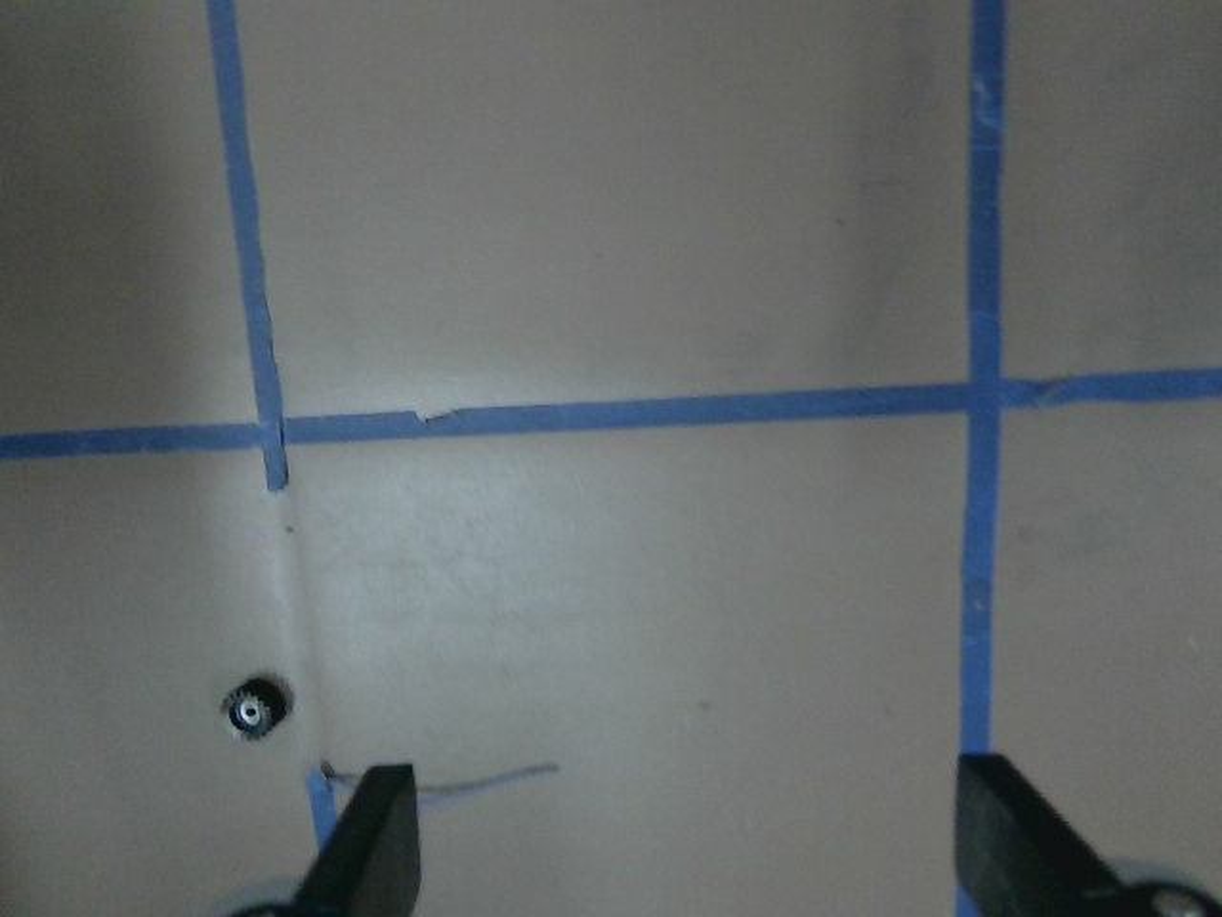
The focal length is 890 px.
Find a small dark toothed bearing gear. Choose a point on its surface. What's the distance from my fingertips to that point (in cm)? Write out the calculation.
Where the fingertips would meet: at (680, 778), depth ≈ 16.0 cm
Small dark toothed bearing gear: at (256, 705), depth ≈ 34.0 cm
Ahead = object depth - fingertip depth = 34.0 - 16.0 = 18.0 cm
Right of the fingertips ≈ -14.9 cm
Down from the fingertips ≈ 3.7 cm
Total distance = √(ahead² + right² + down²) = √(18.0² + (-14.9)² + 3.7²) = 23.7 cm
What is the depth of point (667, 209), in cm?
28.9
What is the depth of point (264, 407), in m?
0.32
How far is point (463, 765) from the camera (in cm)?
34.2
